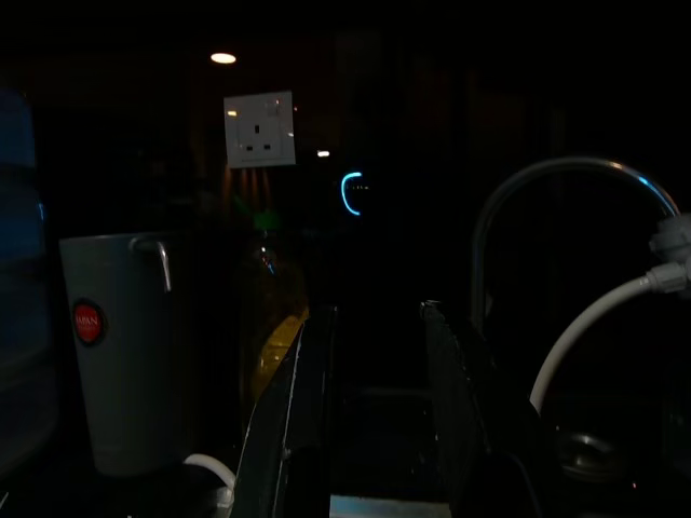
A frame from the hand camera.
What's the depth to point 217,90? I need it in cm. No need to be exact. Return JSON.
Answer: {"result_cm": 50}
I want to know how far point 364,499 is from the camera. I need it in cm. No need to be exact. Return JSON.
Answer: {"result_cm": 41}
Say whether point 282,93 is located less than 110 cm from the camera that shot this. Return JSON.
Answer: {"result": true}
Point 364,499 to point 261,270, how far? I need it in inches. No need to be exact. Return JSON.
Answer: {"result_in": 9}
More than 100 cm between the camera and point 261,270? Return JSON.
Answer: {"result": false}
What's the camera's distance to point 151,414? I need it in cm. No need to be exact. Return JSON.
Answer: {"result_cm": 42}
